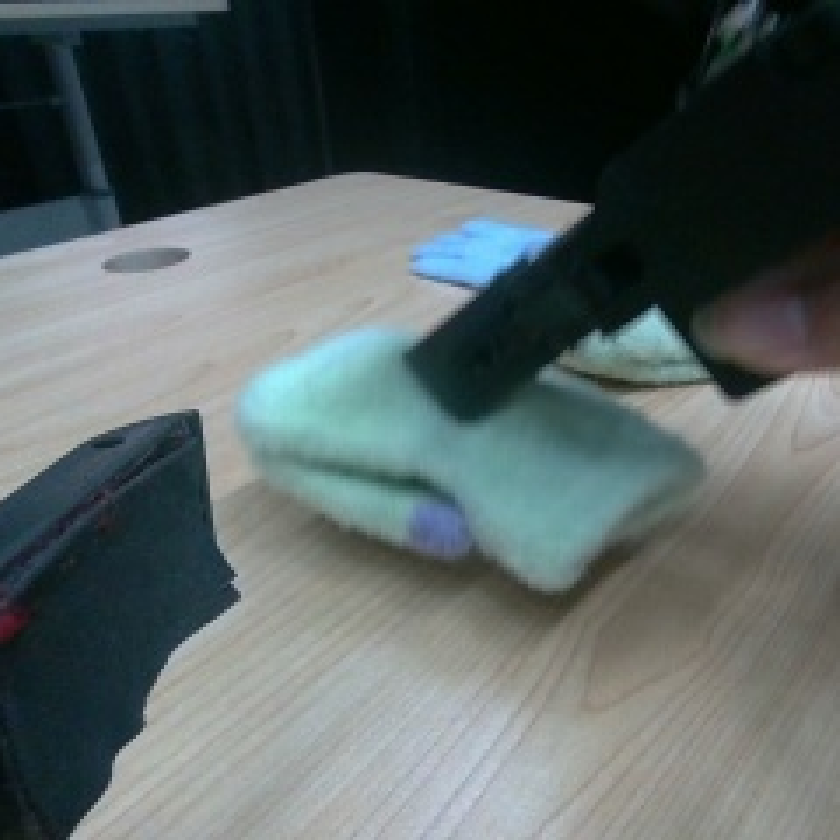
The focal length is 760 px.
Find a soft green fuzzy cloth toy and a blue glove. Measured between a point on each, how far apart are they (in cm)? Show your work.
Soft green fuzzy cloth toy: pixel (533, 484), depth ≈ 17.8 cm
Blue glove: pixel (463, 257), depth ≈ 41.9 cm
Offset in the image plane ≈ 10.9 cm
Depth offset = 41.9 - 17.8 = 24.1 cm
Total distance = sqrt(offset in the image plane^2 + depth offset^2) = sqrt(10.9^2 + 24.1^2) = 26.5 cm
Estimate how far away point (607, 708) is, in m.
0.165
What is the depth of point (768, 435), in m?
0.263
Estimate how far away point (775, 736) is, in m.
0.157
